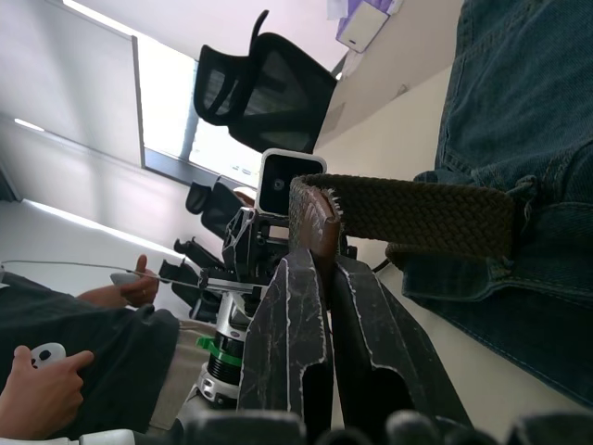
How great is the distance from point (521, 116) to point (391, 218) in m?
0.163

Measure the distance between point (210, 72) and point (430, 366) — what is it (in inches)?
46.64

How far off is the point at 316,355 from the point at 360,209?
99 millimetres

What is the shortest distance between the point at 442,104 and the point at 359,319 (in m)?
0.349

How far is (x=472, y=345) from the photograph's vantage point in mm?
218

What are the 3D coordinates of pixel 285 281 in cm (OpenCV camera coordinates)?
(-0.3, 1.2, 7.5)

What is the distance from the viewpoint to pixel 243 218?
24.3cm

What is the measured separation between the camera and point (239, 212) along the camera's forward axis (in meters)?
0.253

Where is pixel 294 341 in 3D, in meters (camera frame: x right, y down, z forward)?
(-0.001, 0.020, 0.060)

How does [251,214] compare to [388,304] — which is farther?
[251,214]

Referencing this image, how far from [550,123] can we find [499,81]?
78 millimetres

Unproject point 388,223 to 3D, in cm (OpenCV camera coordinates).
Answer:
(3.8, 0.1, 15.4)

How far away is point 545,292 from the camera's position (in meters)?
0.172

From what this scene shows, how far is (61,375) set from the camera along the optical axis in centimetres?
54.5

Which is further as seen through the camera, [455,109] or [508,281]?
[455,109]

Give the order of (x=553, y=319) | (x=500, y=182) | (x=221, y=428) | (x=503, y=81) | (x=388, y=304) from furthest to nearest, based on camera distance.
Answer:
1. (x=503, y=81)
2. (x=500, y=182)
3. (x=553, y=319)
4. (x=388, y=304)
5. (x=221, y=428)

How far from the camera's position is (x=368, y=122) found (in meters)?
0.537

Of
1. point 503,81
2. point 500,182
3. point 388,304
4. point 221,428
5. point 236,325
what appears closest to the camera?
point 221,428

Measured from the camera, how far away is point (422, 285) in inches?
9.89

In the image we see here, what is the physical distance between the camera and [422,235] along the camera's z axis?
15.7 cm

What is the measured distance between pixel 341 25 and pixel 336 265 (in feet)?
2.359

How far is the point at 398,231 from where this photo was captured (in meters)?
0.155

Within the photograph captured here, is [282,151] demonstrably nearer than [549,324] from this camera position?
No
